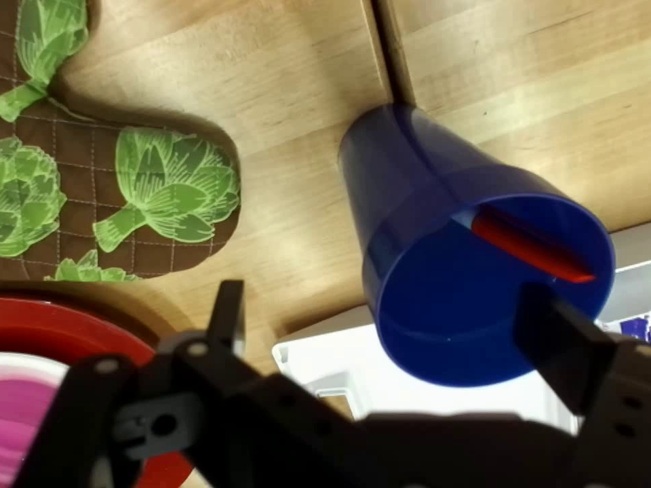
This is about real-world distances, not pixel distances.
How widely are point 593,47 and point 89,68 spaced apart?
287 mm

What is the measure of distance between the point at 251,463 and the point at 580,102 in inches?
12.14

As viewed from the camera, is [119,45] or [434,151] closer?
[434,151]

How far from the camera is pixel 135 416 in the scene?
104mm

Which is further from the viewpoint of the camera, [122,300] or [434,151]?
[122,300]

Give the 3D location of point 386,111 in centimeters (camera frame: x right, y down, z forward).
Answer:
(3.4, -7.5, 28.4)

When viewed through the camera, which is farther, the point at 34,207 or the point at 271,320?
the point at 271,320

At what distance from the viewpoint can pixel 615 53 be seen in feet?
1.000

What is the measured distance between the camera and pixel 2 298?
0.995ft

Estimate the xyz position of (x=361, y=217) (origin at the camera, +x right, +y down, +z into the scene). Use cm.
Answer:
(1.6, -1.2, 22.0)

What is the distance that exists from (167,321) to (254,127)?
0.522 ft

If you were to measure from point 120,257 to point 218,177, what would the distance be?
0.074 meters

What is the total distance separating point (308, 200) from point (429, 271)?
0.342 ft

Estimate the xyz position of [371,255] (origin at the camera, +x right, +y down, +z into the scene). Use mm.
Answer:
(17, 5, 192)

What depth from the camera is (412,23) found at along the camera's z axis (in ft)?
0.913

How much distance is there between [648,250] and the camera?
0.345m

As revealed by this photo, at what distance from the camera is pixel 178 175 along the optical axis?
10.57 inches

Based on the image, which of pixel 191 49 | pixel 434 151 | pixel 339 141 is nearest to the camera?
pixel 434 151

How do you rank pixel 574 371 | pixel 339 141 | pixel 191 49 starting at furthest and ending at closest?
pixel 339 141 → pixel 191 49 → pixel 574 371

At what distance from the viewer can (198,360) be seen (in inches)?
4.23

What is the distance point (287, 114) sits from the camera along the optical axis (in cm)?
29.2

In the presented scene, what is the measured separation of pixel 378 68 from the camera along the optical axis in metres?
0.287

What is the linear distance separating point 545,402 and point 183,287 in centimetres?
32.0
